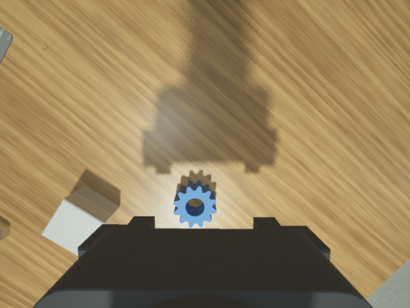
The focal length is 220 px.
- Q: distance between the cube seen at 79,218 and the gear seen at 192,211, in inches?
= 3.4
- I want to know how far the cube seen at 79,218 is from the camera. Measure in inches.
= 6.5
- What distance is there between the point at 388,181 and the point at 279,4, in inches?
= 7.1
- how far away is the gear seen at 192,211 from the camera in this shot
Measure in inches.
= 7.5
